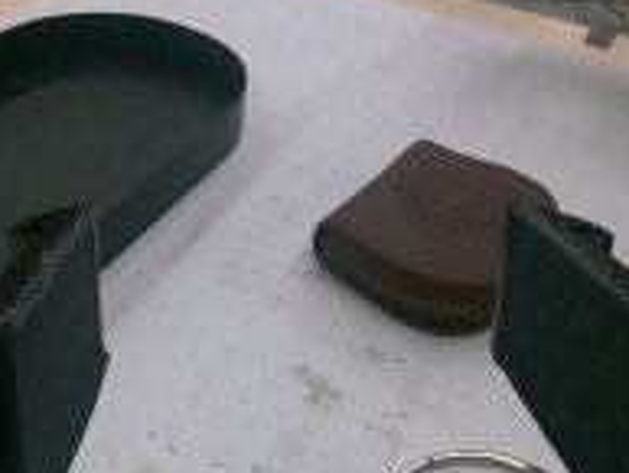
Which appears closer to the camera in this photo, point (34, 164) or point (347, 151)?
point (34, 164)

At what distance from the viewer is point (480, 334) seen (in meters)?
0.309

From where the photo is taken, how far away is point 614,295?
0.085 metres

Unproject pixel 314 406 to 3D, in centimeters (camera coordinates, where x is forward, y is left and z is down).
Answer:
(26.4, 0.1, 6.3)

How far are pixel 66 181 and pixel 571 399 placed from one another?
0.301m

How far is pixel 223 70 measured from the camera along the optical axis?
16.64 inches

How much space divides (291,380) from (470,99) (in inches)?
10.82

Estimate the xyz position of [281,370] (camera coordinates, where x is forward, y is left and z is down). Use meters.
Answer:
(0.275, 0.013, 0.052)

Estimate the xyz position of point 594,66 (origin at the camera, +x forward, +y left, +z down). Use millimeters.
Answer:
(550, -205, -125)

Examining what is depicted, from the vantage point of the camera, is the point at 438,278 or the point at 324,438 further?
the point at 438,278

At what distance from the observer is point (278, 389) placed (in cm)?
26.7

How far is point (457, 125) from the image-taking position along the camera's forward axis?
17.69 inches

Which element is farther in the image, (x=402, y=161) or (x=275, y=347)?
(x=402, y=161)

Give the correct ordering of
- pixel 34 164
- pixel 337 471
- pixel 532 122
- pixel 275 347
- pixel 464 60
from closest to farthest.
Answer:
pixel 337 471 < pixel 275 347 < pixel 34 164 < pixel 532 122 < pixel 464 60

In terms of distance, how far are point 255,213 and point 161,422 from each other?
0.428 ft

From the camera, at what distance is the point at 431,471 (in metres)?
0.251

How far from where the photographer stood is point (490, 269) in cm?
29.9

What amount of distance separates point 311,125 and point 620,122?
208 millimetres

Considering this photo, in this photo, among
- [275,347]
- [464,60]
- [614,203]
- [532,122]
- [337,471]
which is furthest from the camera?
[464,60]

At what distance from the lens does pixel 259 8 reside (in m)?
0.555

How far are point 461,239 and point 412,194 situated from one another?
0.114ft

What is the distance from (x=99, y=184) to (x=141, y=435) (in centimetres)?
15.1

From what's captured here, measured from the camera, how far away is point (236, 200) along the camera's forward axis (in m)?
0.355
